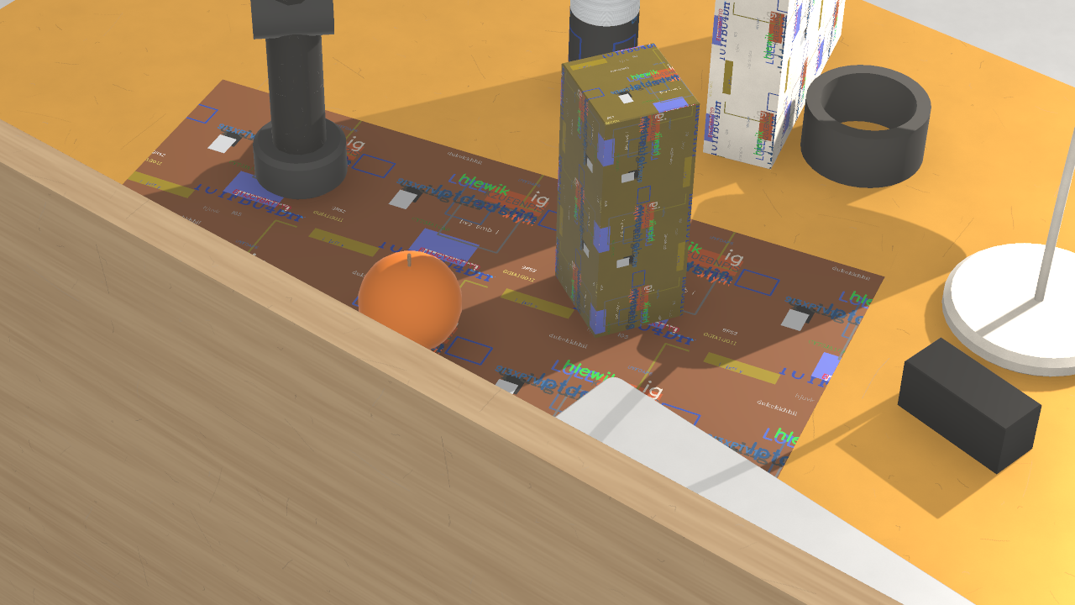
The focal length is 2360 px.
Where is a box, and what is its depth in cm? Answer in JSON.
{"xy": [969, 405], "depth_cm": 161.0}
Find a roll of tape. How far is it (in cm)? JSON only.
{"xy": [862, 147], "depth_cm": 183.0}
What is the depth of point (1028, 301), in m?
1.73
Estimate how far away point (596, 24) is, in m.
1.87
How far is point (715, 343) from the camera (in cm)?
171.6
